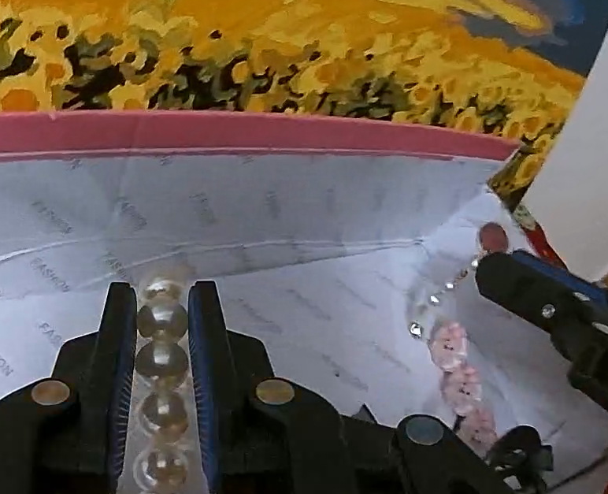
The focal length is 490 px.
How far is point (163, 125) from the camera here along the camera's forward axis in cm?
13.6

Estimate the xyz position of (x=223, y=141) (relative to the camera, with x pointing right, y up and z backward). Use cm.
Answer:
(-2.6, 3.4, -15.3)

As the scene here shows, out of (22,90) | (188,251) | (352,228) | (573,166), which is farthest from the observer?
(573,166)

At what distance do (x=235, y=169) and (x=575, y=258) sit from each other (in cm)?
35.2

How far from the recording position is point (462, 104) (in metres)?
0.263

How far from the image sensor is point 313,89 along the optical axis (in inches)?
8.24

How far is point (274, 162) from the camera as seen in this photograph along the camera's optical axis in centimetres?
17.5

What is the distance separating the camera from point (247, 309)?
22.3 centimetres

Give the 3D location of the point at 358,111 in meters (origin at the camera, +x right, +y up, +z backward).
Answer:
(0.028, 0.064, -0.231)

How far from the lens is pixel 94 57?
153 mm

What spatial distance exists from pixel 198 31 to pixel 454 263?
0.204 meters

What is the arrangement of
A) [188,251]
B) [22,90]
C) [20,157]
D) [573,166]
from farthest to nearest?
[573,166]
[188,251]
[22,90]
[20,157]

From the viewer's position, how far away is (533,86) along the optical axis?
11.17 inches

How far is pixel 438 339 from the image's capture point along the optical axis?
257 mm

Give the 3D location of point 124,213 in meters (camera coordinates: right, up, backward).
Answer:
(-0.064, 0.012, -0.164)

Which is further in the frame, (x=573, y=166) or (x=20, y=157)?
(x=573, y=166)

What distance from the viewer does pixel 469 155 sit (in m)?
0.228

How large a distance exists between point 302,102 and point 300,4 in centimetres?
4.8

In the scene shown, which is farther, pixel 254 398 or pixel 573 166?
pixel 573 166

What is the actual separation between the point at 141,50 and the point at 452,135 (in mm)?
136

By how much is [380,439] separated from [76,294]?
0.515ft

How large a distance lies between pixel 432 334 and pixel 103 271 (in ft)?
0.576

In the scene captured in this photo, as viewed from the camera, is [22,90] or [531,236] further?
[531,236]
